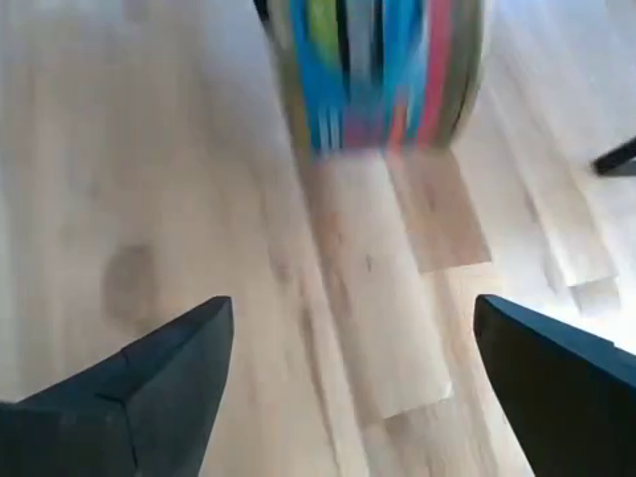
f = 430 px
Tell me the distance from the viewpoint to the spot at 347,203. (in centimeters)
The spot at 347,203 sits about 17.8 cm away.

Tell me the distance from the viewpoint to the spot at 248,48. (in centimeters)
The spot at 248,48 sits about 18.6 cm away.

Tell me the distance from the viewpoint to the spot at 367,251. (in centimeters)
The spot at 367,251 sits about 17.3 cm away.

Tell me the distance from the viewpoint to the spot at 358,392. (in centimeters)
The spot at 358,392 sits about 15.1 cm away.

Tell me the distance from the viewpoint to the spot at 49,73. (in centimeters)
The spot at 49,73 sits about 14.8 cm away.

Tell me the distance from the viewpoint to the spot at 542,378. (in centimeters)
The spot at 542,378 sits about 7.9 cm away.

